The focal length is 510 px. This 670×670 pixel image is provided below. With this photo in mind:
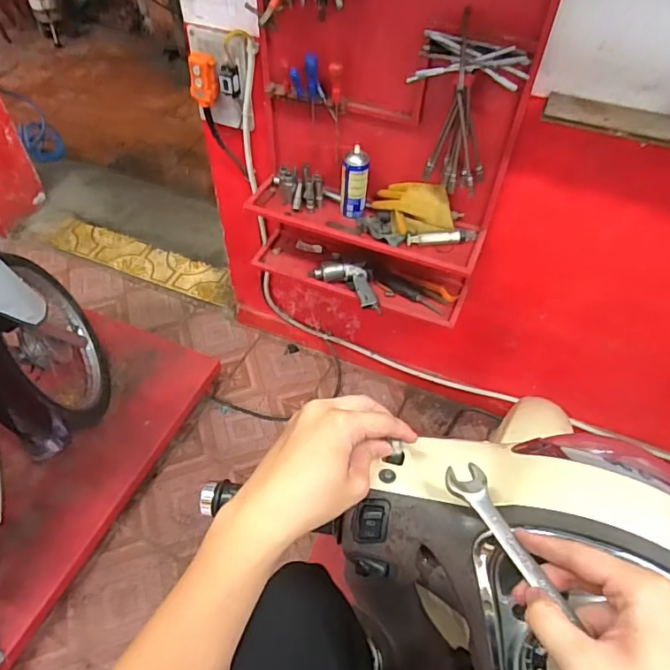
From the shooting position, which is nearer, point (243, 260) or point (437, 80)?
point (437, 80)

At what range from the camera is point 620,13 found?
2.878 feet

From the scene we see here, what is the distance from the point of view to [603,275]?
125.9 centimetres

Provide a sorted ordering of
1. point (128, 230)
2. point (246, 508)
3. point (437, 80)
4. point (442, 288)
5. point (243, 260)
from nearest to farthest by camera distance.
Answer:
point (246, 508) → point (437, 80) → point (442, 288) → point (243, 260) → point (128, 230)

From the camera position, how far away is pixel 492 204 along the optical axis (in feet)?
3.898

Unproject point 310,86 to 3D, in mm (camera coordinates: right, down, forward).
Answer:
(-53, -543, 1122)

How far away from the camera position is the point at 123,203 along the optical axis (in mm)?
2269

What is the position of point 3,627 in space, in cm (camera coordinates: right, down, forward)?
(-81.6, 71.8, 126.5)

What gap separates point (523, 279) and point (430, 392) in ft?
1.833

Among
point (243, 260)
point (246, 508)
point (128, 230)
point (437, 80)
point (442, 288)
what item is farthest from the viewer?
point (128, 230)

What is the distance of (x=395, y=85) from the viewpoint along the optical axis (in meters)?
1.073

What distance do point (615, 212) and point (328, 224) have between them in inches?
26.14

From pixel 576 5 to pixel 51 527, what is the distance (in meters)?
1.714

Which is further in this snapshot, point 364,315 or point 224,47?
point 364,315

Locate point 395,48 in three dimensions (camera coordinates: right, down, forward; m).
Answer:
(0.120, -0.566, 1.016)

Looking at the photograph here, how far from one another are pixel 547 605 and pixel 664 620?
0.057 m

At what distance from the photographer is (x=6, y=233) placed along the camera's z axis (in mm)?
2157

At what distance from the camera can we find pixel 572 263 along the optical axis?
4.243ft

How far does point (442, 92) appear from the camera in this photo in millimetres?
1074

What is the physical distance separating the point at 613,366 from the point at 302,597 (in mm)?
1177

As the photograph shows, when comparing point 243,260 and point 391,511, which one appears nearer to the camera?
point 391,511

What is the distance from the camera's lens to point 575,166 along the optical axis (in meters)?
1.146

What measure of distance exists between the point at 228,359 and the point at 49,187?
1.260 metres
